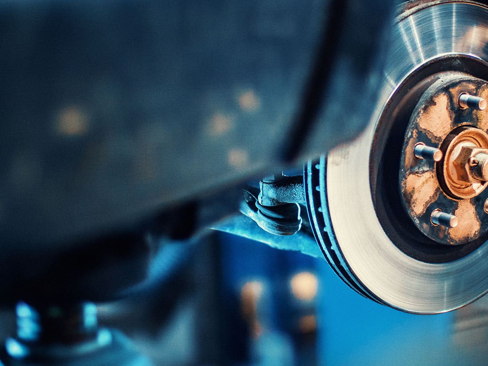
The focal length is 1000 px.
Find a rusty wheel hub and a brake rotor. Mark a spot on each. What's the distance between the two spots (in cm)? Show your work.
Rusty wheel hub: pixel (459, 160), depth ≈ 91.6 cm
Brake rotor: pixel (429, 166), depth ≈ 90.9 cm
Offset across the image ≈ 2.9 cm
Depth offset = 91.6 - 90.9 = 0.7 cm
Distance = sqrt(offset across the image^2 + depth offset^2) = sqrt(2.9^2 + 0.7^2) = 3.0 cm
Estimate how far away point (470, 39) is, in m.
0.957
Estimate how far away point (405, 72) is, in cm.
91.2
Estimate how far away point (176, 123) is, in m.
0.568
